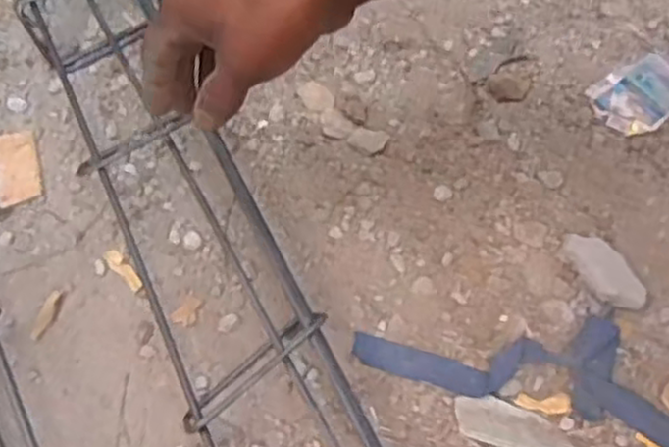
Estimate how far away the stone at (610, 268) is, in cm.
56.6
